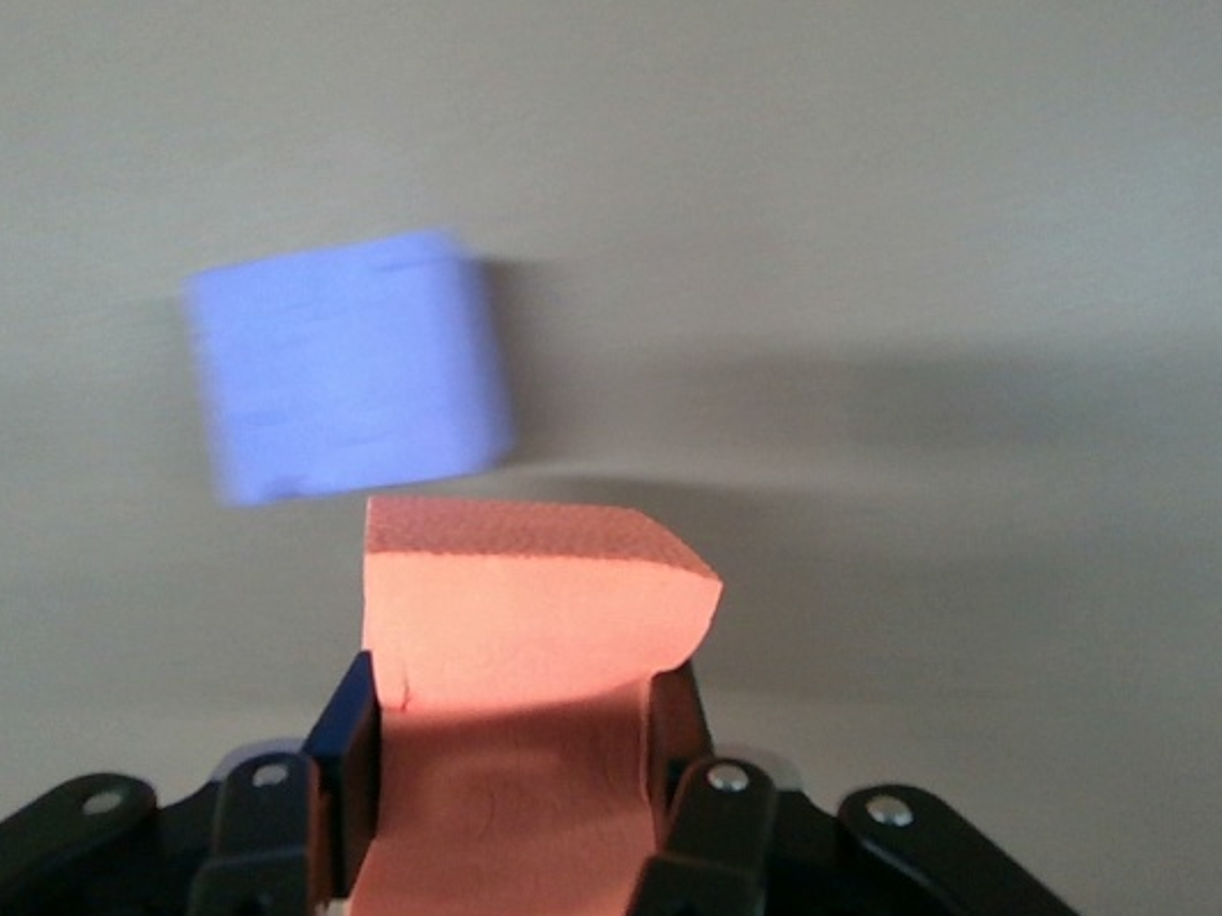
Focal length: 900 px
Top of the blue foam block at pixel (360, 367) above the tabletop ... 6.0 centimeters.
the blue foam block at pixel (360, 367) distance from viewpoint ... 21.4 centimeters.
